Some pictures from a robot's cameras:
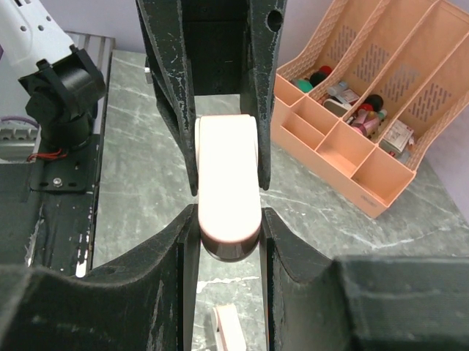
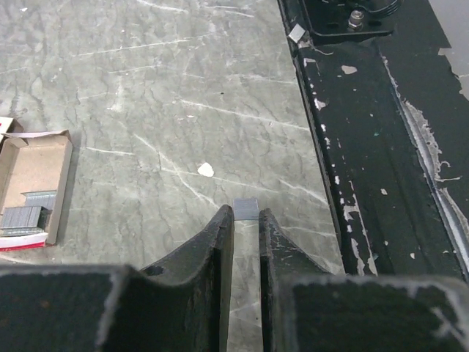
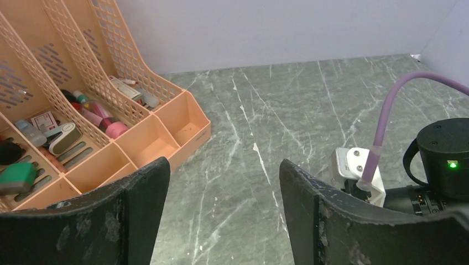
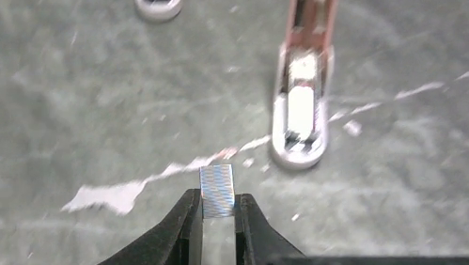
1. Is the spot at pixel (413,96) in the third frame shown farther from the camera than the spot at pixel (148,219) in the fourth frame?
Yes.
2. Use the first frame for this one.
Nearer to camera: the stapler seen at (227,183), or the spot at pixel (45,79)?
The stapler seen at (227,183).
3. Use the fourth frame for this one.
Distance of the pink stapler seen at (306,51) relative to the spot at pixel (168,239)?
Approx. 0.148 metres.
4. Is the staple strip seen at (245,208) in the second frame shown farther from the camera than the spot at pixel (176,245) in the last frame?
Yes.
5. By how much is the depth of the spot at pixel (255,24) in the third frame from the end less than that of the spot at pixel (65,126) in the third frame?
0.198 metres.
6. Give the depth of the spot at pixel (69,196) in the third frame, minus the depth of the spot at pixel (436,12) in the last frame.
0.080 metres.
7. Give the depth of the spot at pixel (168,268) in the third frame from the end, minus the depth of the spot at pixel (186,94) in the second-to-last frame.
-0.380 metres.
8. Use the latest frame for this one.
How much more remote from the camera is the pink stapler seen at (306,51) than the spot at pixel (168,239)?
Approx. 0.120 metres.
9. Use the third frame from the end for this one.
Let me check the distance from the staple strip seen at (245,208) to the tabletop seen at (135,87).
Approx. 0.123 metres.
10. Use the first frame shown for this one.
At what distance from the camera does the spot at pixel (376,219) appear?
Approx. 0.578 metres.
